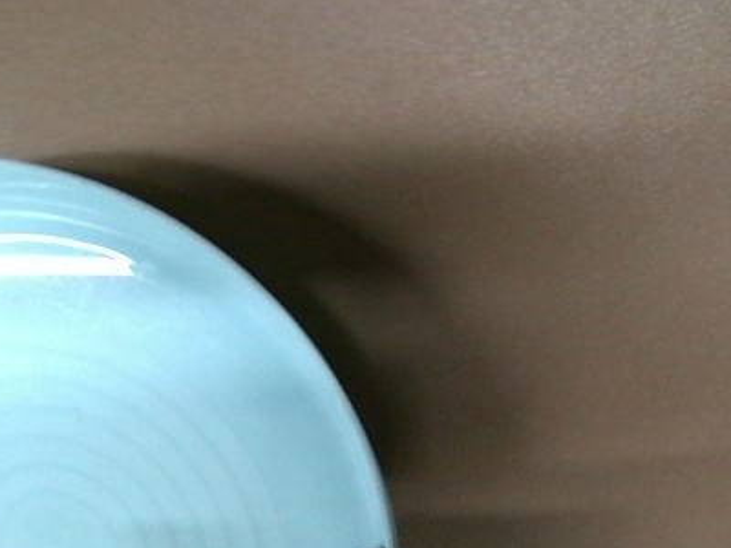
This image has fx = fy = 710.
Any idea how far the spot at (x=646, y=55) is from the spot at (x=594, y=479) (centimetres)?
9.2 centimetres
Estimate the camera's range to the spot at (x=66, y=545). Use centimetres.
17.3 centimetres
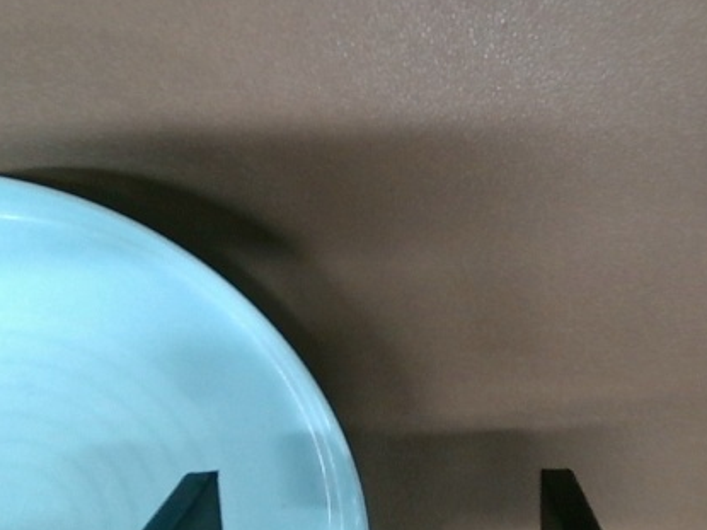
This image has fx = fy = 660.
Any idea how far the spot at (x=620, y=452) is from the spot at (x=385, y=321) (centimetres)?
7.0 centimetres
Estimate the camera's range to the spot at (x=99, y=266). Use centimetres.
16.0 centimetres
